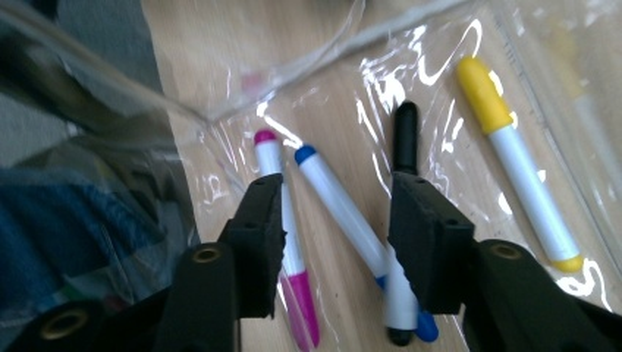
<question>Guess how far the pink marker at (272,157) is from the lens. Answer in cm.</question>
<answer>19.9 centimetres.</answer>
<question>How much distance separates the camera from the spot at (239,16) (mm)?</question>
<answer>214 millimetres.</answer>
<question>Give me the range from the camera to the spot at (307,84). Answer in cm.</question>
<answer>20.7 centimetres.</answer>
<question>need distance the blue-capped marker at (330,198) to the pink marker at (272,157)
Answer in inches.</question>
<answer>1.8 inches.</answer>
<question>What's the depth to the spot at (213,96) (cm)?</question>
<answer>21.2 centimetres.</answer>
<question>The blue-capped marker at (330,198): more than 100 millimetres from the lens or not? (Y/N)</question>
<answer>Y.</answer>
